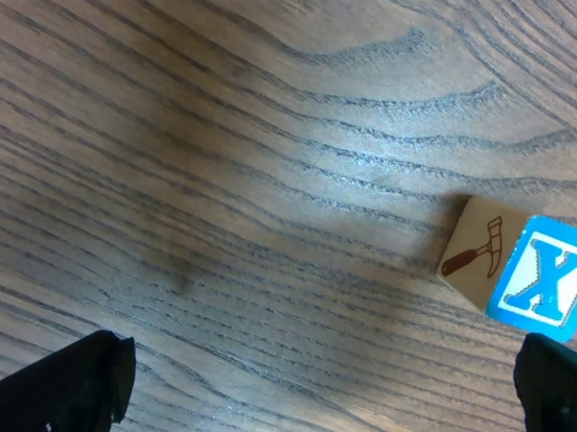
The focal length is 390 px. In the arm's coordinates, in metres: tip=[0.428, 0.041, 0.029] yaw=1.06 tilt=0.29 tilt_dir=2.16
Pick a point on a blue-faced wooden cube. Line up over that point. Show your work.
Blue-faced wooden cube: at (527, 264)
Going straight down, the gripper lands at: (292, 297)
Offset right in the picture ~ 0.060 m
Offset up in the picture ~ 0.019 m
Picture right, in the arm's axes = (cos(yaw), sin(yaw)) = (cos(1.06), sin(1.06)) = (0.489, 0.872)
Picture up, in the arm's axes = (-sin(yaw), cos(yaw)) = (-0.872, 0.489)
Move = offset right * picture right + offset up * picture up = 0.060 * (0.489, 0.872) + 0.019 * (-0.872, 0.489) = (0.013, 0.062) m
Target = tip + move = (0.428, 0.041) + (0.013, 0.062) = (0.441, 0.103) m
Length of the move = sqrt(0.013**2 + 0.062**2) = 0.063 m
Already lined up (within 0.02 m)? 0.063 >= 0.02, so no
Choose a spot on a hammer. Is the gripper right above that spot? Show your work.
Hammer: at (454, 263)
Going straight down, the gripper lands at: (292, 297)
Offset right in the picture ~ 0.051 m
Offset up in the picture ~ 0.013 m
Picture right, in the arm's axes = (cos(yaw), sin(yaw)) = (cos(1.06), sin(1.06)) = (0.489, 0.872)
Picture up, in the arm's axes = (-sin(yaw), cos(yaw)) = (-0.872, 0.489)
Move = offset right * picture right + offset up * picture up = 0.051 * (0.489, 0.872) + 0.013 * (-0.872, 0.489) = (0.014, 0.051) m
Target = tip + move = (0.428, 0.041) + (0.014, 0.051) = (0.442, 0.092) m
Length of the move = sqrt(0.014**2 + 0.051**2) = 0.053 m
Lined up (within 0.02 m)? 0.053 >= 0.02, so no
